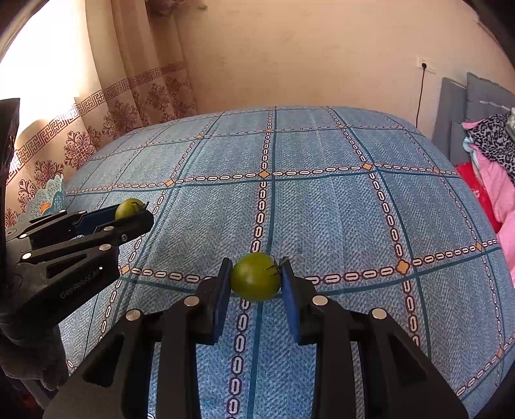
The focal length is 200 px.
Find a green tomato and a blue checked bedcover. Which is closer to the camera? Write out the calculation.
Green tomato: pixel (254, 277), depth ≈ 10.1 cm
Blue checked bedcover: pixel (372, 216), depth ≈ 16.7 cm
Compare the depths: 10.1 < 16.7
Answer: green tomato
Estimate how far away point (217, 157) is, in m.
0.269
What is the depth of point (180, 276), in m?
0.155
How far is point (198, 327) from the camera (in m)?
0.065
